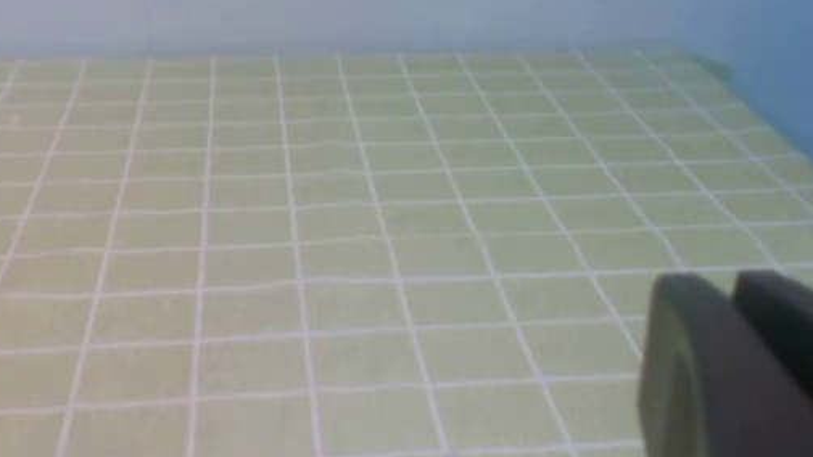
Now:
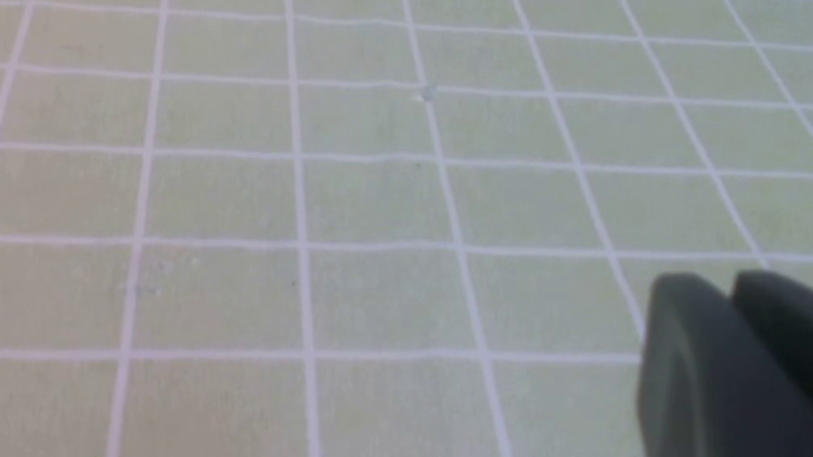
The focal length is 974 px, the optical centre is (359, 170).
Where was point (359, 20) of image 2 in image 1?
[380, 385]
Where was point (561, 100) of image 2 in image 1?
[583, 452]
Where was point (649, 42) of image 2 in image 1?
hidden
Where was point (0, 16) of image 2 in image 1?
[43, 426]
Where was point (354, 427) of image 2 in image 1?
out of view
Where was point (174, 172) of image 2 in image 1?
out of view
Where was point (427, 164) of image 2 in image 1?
out of view
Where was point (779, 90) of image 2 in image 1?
hidden
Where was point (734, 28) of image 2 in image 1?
hidden
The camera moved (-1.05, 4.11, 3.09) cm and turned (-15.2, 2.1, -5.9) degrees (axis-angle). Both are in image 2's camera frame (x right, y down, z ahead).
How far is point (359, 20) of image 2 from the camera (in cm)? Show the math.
In image 1: (380, 385)
Lens distortion: small
With the camera's turn undone = (380, 385) rotated by (15.2, -2.1, 5.9) degrees = (336, 123)
Disparity in y = 123 - 20 = 103 px
Pixels from centre = 123 - 170 = -47 px
Depth = (focal length * move down - pixels from centre * move ahead) / disparity = (974 * 4.11 - (-47) * 3.09) / 103 = (4003.14 - (-145.23)) / 103 = 4148.37 / 103 = 40.3 cm
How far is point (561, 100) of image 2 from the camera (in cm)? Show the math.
In image 1: (583, 452)
Lens distortion: small
With the camera's turn undone = (583, 452) rotated by (15.2, -2.1, 5.9) degrees = (521, 204)
Disparity in y = 204 - 100 = 104 px
Pixels from centre = 204 - 170 = 34 px
Depth = (focal length * move down - pixels from centre * move ahead) / disparity = (974 * 4.11 - 34 * 3.09) / 104 = (4003.14 - 105.06) / 104 = 3898.08 / 104 = 37.5 cm
